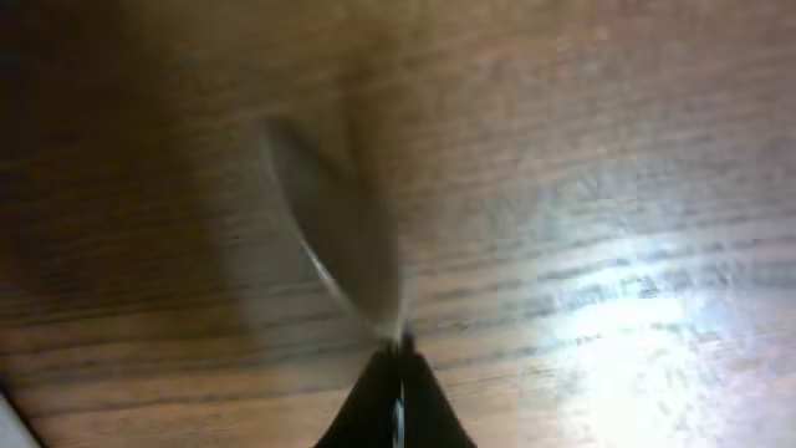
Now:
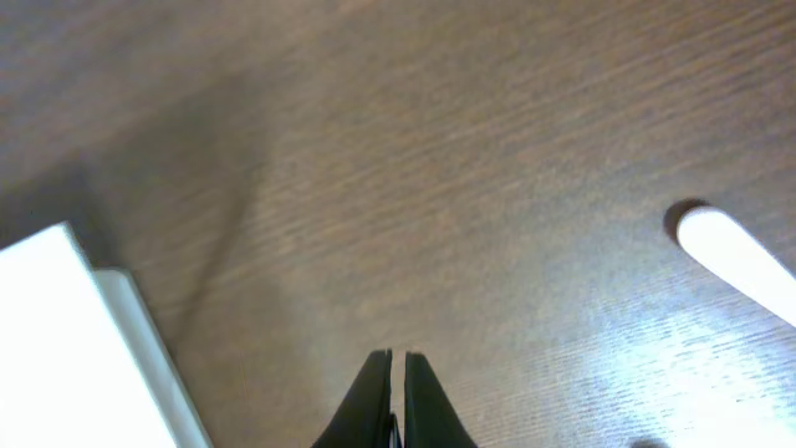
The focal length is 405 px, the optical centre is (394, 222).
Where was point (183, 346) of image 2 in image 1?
out of view
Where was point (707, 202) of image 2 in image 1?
out of view
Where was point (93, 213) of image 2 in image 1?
out of view
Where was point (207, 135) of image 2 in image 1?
out of view
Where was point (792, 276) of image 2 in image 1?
out of view
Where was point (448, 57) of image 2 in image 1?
out of view
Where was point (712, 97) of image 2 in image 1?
out of view
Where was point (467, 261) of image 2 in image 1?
out of view
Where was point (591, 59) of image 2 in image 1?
out of view
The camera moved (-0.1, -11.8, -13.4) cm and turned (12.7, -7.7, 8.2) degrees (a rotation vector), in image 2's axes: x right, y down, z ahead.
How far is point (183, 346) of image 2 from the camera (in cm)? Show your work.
Match in image 1: out of view, so can't triangulate
Depth ≈ 22.5 cm
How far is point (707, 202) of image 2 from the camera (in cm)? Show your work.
Match in image 1: out of view, so can't triangulate
Depth ≈ 18.1 cm
